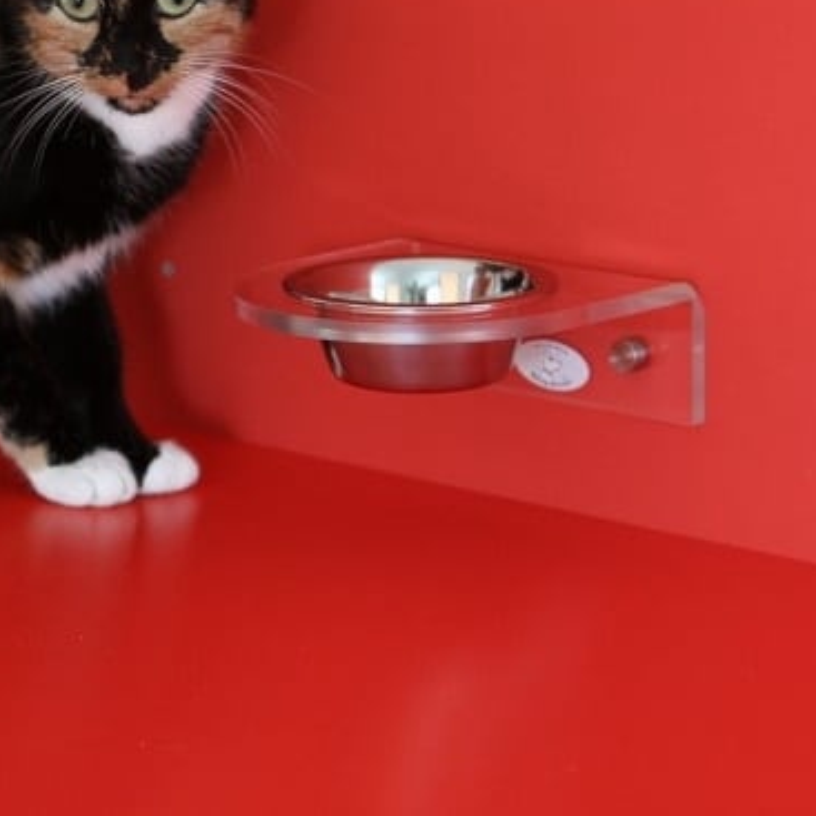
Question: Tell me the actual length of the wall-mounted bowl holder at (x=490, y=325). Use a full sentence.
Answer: The estimated length of the wall-mounted bowl holder at (x=490, y=325) is 18.5 centimeters.

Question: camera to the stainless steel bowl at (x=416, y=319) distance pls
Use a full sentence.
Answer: The z-distance from the camera to the stainless steel bowl at (x=416, y=319) is 105.8 centimeters.

